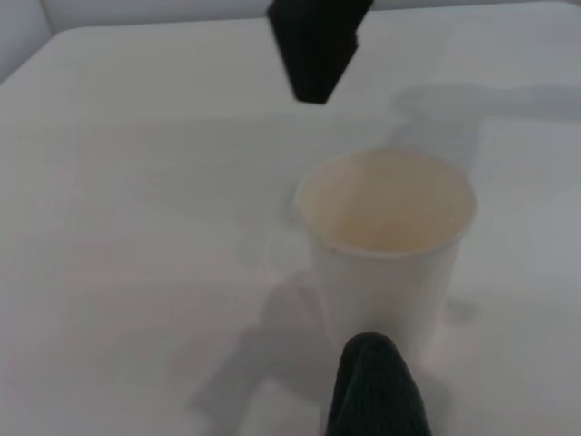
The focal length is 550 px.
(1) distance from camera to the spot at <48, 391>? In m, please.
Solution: Approximately 0.255 m
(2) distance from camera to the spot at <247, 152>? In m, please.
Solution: Approximately 0.412 m
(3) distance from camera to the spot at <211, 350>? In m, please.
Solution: Approximately 0.267 m
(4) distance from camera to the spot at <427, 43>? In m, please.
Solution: Approximately 0.552 m
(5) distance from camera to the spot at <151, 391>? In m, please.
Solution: Approximately 0.252 m
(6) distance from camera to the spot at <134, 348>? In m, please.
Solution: Approximately 0.272 m
